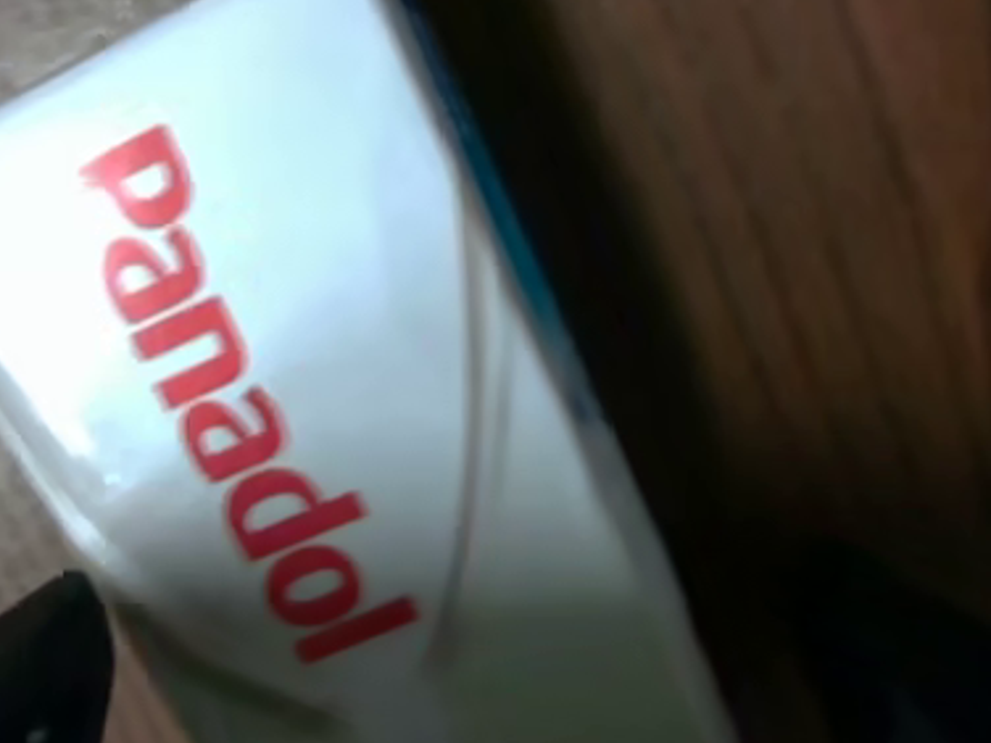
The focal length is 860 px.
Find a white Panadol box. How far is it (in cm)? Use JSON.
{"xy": [212, 243], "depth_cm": 7.0}
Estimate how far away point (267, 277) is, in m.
0.071
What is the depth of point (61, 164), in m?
0.070
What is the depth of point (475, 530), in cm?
7.5
